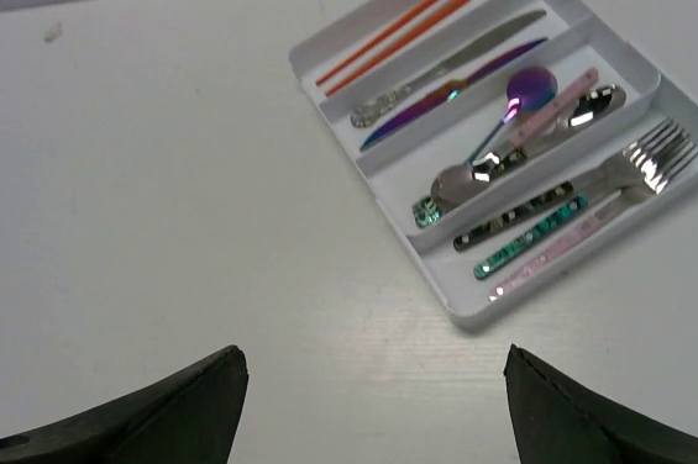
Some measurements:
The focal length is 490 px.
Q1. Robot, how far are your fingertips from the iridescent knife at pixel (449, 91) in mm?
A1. 412 mm

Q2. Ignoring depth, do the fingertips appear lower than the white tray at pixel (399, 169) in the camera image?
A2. yes

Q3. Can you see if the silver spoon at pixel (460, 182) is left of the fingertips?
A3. no

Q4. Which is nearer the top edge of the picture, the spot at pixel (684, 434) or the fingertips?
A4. the fingertips

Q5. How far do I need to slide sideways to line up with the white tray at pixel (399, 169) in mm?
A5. 8 mm right

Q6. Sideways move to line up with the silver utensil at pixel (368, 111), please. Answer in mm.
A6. 24 mm left

